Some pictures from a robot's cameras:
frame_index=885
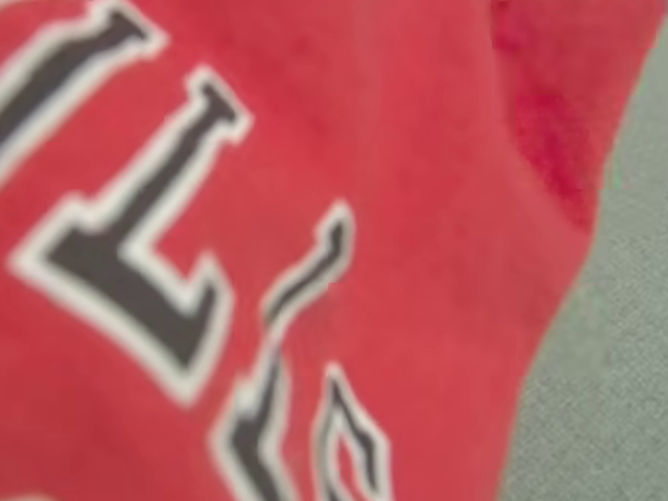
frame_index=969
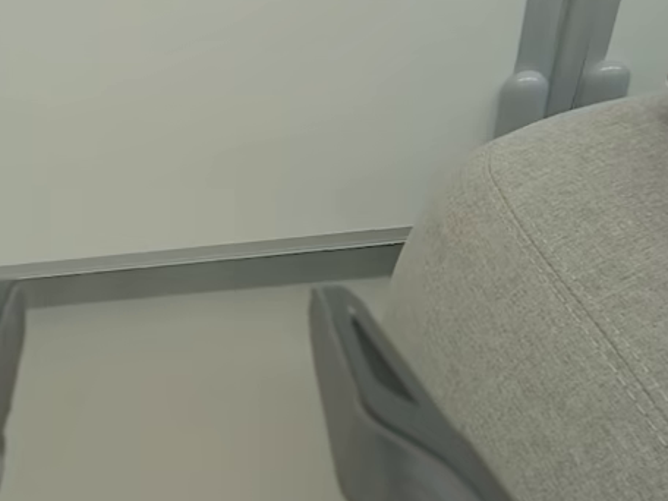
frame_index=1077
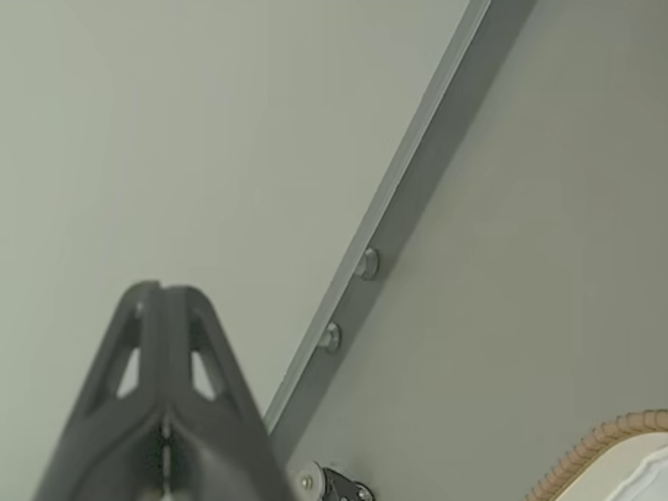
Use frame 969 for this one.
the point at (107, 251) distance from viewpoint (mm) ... 724
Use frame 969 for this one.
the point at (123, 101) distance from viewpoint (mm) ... 627
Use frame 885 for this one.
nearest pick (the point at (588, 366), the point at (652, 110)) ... point at (588, 366)
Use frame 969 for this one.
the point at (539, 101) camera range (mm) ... 696
